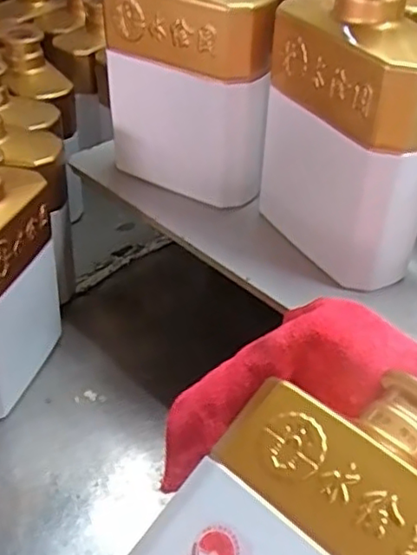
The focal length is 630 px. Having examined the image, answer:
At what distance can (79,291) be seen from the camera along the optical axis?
52.9cm

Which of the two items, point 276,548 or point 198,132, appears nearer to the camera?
point 276,548

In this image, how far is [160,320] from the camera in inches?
19.92

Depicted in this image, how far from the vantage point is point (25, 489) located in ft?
1.250

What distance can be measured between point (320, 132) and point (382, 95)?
54 mm

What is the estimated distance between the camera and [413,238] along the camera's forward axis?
0.354 metres

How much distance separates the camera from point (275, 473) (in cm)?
24.6

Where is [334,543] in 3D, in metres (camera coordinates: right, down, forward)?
(0.046, 0.096, 0.228)

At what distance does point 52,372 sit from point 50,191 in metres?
0.129

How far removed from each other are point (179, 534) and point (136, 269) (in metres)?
0.342

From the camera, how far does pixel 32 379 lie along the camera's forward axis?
44.6 cm

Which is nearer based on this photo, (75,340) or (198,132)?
(198,132)

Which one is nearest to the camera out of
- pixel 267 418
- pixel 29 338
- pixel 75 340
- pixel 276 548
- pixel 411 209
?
pixel 276 548

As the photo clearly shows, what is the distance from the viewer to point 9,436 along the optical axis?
0.407 meters

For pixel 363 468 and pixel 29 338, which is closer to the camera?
pixel 363 468

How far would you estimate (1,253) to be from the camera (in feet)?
1.203

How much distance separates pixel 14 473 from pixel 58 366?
0.091m

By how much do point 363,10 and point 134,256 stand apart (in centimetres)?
32.1

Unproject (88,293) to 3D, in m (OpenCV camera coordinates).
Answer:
(-0.100, 0.013, 0.530)

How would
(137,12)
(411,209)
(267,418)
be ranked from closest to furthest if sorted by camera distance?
(267,418) < (411,209) < (137,12)

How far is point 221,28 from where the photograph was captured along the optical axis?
354 mm

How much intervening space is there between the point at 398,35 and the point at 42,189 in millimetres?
232

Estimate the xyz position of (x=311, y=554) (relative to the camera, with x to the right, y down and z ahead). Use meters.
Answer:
(0.037, 0.100, 0.227)
